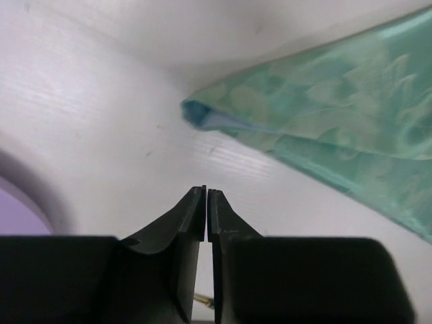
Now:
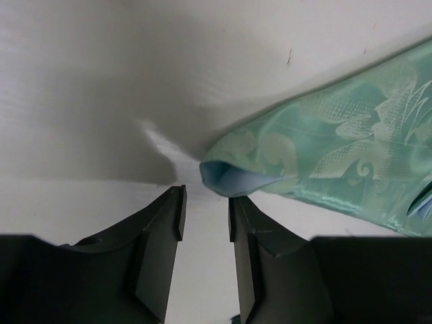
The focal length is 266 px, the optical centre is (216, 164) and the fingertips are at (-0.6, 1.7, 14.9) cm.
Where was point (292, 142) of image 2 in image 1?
[263, 97]
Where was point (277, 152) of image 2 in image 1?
[247, 102]
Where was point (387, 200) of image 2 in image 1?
[392, 186]
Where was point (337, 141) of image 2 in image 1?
[309, 103]
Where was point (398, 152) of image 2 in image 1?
[386, 129]
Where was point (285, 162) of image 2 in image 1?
[255, 112]
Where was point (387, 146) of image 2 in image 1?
[371, 120]
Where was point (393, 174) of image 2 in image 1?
[380, 149]
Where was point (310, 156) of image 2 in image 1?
[281, 112]
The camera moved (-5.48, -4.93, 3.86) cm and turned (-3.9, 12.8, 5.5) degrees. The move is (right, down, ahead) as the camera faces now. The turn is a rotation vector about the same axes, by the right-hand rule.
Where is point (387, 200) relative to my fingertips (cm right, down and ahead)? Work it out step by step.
Match in image 1: (392, 186)
Lens distortion: small
Without the rotation = (392, 186) rotated by (3.9, -12.8, -5.5) degrees = (317, 154)
Disparity in x = 317 - 387 = -70 px
Pixels from centre = 317 - 216 = 101 px
Depth = (focal length * move right - pixels from centre * move ahead) / disparity = (266 * (-5.48) - 101 * 3.86) / (-70) = (-1457.68 - 389.86) / (-70) = -1847.54 / (-70) = 26.4 cm
Right of the camera ~ 17.2 cm
Down from the camera ~ 3.6 cm
Offset = (right, down, depth) - fingertips = (17.2, 3.6, 26.4) - (-0.6, 1.7, 14.9) = (17.8, 1.9, 11.5) cm
Between the fingers? no
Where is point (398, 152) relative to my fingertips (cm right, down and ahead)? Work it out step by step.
Match in image 1: (386, 129)
Lens distortion: small
Without the rotation = (386, 129) rotated by (3.9, -12.8, -5.5) degrees = (309, 103)
Disparity in x = 309 - 398 = -89 px
Pixels from centre = 309 - 216 = 93 px
Depth = (focal length * move right - pixels from centre * move ahead) / disparity = (266 * (-5.48) - 93 * 3.86) / (-89) = (-1457.68 - 358.98) / (-89) = -1816.66 / (-89) = 20.4 cm
Right of the camera ~ 14.2 cm
Down from the camera ~ -0.9 cm
Offset = (right, down, depth) - fingertips = (14.2, -0.9, 20.4) - (-0.6, 1.7, 14.9) = (14.8, -2.6, 5.5) cm
Between the fingers? no
